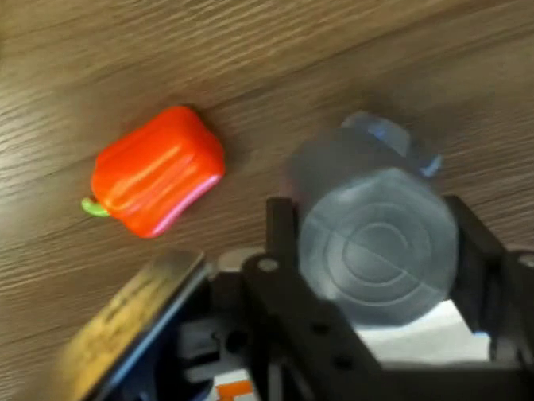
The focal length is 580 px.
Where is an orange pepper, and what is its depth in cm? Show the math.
Position in the image: (159, 171)
Edges: (106, 215), (206, 125)
Size in pixels = sqrt((206 - 106)^2 + (215 - 125)^2) = 135 px
True size ≈ 6.1 cm
Distance = focal length * true size / size in pixels = 580 * 6.1 / 135 = 26.2 cm
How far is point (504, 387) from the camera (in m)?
0.092
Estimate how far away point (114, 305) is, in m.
0.110
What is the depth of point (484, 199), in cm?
29.1
